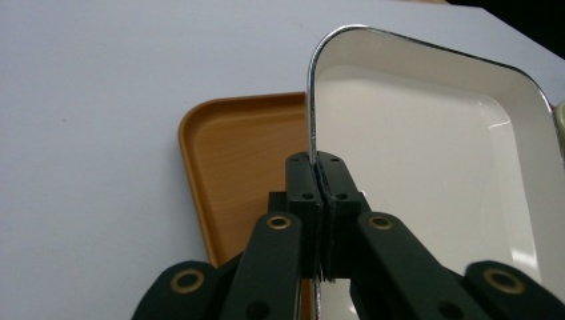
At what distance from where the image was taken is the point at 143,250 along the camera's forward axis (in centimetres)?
13.8

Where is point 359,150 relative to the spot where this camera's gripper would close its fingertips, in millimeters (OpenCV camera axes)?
(32, -12, 50)

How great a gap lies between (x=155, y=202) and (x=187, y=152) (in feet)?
0.105

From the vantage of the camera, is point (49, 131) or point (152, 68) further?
point (152, 68)

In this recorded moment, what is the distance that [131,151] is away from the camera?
0.567 feet

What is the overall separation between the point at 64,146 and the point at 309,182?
0.154 meters

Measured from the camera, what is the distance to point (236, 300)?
0.161ft

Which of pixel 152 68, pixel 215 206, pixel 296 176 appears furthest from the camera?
pixel 152 68

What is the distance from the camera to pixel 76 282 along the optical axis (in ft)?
0.403

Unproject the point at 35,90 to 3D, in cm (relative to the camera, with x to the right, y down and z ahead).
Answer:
(-16.2, -4.5, 18.7)

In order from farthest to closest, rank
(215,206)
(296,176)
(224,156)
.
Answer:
1. (224,156)
2. (215,206)
3. (296,176)

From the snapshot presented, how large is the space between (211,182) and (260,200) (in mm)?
31

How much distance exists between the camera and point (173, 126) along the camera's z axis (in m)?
0.193

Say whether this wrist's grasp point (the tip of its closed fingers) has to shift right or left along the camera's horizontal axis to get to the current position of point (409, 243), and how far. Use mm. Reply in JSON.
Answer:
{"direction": "right", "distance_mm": 17}

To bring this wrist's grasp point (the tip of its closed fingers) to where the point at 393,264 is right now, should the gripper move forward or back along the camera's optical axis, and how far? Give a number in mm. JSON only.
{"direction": "back", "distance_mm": 56}

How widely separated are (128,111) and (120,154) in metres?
0.038

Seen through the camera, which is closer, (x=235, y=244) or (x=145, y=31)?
(x=235, y=244)

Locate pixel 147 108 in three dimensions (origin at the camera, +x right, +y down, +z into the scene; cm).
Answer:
(-9.3, -3.5, 19.8)

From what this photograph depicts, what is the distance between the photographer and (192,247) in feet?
0.471

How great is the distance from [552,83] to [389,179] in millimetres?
393

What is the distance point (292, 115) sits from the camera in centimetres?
22.2

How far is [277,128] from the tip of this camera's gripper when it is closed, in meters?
0.102

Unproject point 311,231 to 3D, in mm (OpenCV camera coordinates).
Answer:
(8, 20, 80)

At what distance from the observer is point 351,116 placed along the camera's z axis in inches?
6.61

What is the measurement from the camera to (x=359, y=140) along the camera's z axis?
0.539 feet

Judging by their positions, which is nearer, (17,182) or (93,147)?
(17,182)

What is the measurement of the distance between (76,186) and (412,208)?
0.182m
